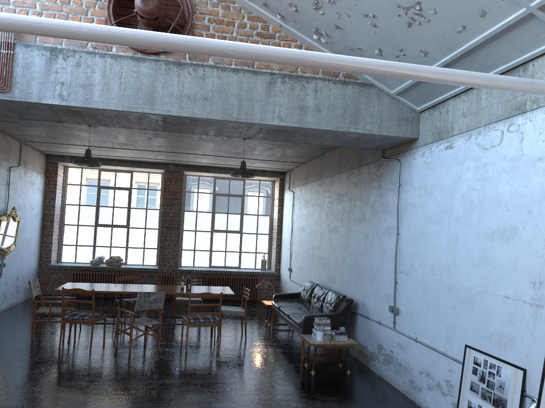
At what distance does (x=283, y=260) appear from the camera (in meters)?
13.9

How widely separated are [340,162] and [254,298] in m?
6.29

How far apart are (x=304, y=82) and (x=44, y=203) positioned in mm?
9928

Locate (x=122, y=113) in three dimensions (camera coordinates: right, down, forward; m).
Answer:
(-1.83, -1.10, 5.73)

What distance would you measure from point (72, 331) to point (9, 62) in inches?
213

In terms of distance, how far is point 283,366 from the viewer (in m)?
7.28

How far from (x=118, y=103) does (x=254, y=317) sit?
6.97 meters

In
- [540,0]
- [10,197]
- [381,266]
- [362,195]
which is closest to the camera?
[540,0]

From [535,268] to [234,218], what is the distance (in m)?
11.4

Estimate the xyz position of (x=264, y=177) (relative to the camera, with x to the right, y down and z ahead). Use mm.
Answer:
(-251, -816, 14334)

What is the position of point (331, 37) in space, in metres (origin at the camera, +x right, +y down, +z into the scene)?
(0.72, -2.02, 5.71)

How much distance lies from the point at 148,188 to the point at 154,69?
916 centimetres

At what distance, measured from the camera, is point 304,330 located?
7719 mm

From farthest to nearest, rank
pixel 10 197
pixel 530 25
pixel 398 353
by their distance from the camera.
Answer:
pixel 10 197 > pixel 398 353 > pixel 530 25

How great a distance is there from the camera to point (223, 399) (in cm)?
577

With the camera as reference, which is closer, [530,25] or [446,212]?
[530,25]

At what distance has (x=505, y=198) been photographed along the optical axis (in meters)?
4.56

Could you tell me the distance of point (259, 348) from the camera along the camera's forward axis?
835cm

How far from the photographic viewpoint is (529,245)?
4.21 meters

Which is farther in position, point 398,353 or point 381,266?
point 381,266

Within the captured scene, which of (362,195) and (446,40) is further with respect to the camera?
(362,195)

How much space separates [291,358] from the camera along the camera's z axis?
776 cm

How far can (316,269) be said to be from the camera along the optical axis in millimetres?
10563
